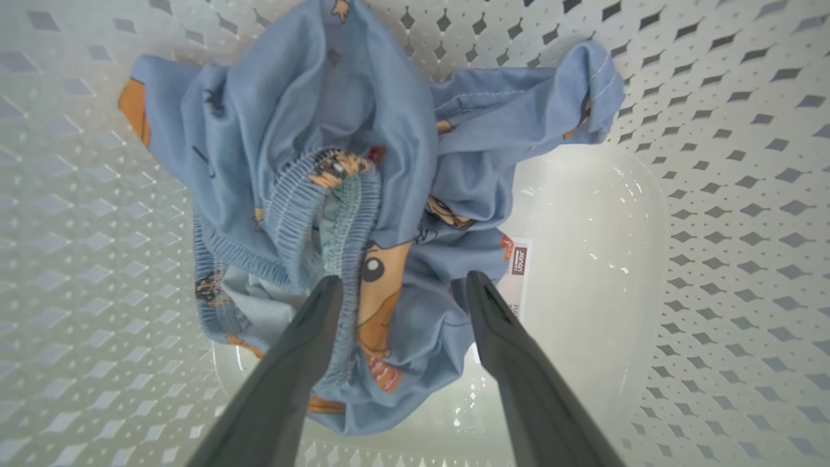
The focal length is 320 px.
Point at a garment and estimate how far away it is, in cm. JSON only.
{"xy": [335, 192], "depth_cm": 9.5}
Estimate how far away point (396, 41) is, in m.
0.09
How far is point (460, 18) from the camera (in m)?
0.09
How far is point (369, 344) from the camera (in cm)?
10.5
